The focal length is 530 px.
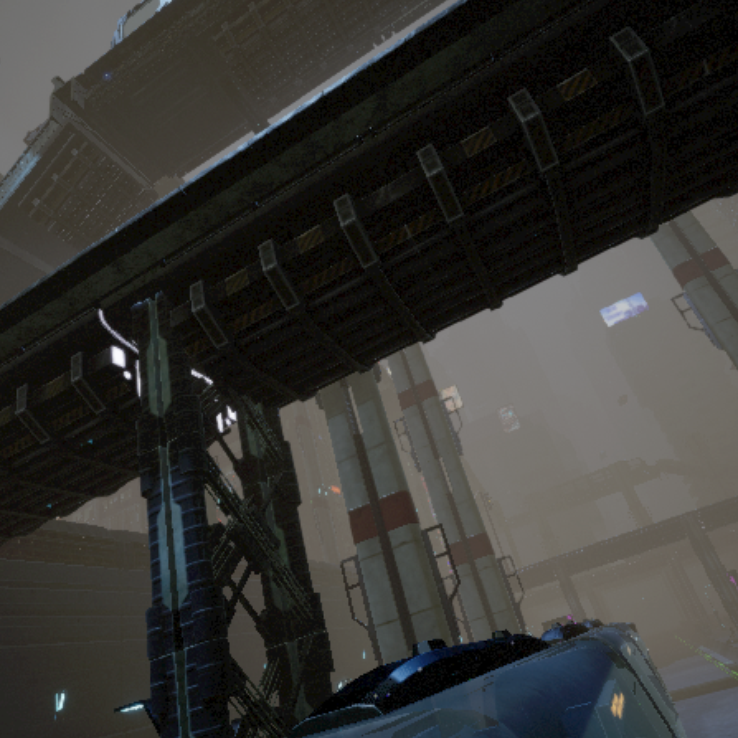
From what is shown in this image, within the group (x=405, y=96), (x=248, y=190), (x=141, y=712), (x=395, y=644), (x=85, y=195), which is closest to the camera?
(x=405, y=96)

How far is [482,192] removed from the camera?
24.0 feet

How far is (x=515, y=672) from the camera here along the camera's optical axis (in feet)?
27.8

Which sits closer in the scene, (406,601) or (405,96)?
(405,96)

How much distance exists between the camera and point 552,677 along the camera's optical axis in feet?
27.0

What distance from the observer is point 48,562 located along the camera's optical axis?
19434 mm

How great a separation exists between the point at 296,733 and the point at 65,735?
19871 mm

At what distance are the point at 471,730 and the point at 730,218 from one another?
82810 millimetres

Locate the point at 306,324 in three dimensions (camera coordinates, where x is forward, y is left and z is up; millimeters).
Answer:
(8301, 962, 660)

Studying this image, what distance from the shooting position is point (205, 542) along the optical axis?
7243 mm

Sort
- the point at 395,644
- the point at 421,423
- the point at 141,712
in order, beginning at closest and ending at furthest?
1. the point at 395,644
2. the point at 141,712
3. the point at 421,423

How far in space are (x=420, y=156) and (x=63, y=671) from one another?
2033cm

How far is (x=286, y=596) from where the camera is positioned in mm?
9045

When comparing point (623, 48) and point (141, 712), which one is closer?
point (623, 48)

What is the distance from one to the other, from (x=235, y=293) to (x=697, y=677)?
52644 millimetres

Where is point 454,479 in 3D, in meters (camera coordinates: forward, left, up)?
(26.86, -4.47, -5.79)

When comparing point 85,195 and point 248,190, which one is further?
point 85,195

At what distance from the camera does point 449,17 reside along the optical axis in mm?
7107

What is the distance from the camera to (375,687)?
289 centimetres

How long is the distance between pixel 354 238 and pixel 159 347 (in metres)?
3.92

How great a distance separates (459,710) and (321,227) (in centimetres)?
1286

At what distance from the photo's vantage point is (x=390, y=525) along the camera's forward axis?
53.3 feet

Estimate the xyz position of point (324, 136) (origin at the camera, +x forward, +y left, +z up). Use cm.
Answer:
(803, 64, 335)
